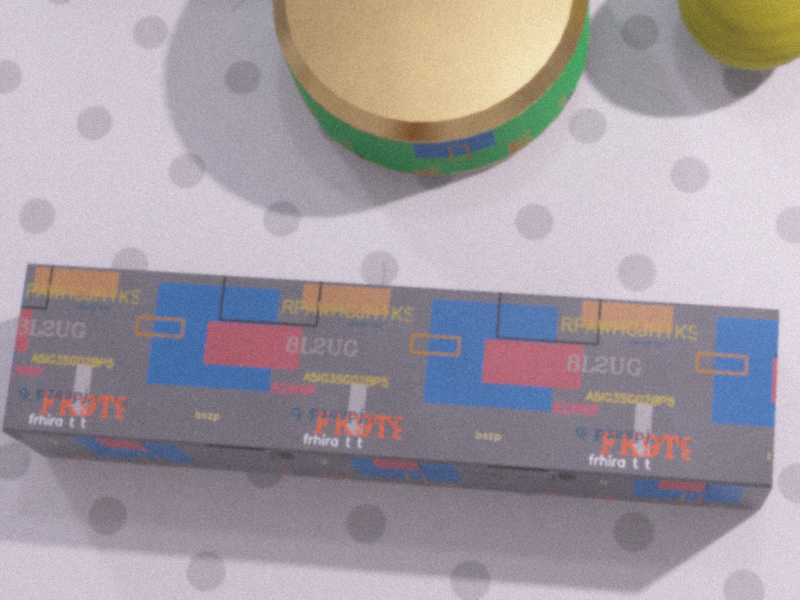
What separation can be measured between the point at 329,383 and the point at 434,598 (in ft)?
0.217

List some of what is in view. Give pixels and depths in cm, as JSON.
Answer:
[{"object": "box", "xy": [398, 384], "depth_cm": 44.5}]

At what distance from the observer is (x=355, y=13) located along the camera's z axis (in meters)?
0.475

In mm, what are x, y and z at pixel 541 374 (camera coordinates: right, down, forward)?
(35, 18, 442)

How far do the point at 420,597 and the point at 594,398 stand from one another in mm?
74

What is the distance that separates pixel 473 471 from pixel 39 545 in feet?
0.404

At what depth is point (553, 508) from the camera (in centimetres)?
47.0

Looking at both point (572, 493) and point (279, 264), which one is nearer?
point (572, 493)

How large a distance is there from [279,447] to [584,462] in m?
0.075

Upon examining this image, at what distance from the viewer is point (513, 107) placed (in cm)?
46.6

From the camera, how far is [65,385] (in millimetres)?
454

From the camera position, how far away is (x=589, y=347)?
442mm

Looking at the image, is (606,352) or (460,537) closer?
(606,352)

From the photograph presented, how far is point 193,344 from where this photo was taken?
1.487ft

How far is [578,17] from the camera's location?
0.471 metres

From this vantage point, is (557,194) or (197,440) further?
(557,194)

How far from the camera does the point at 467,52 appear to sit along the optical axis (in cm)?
46.9

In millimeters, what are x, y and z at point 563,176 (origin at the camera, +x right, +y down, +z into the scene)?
(45, -34, 494)
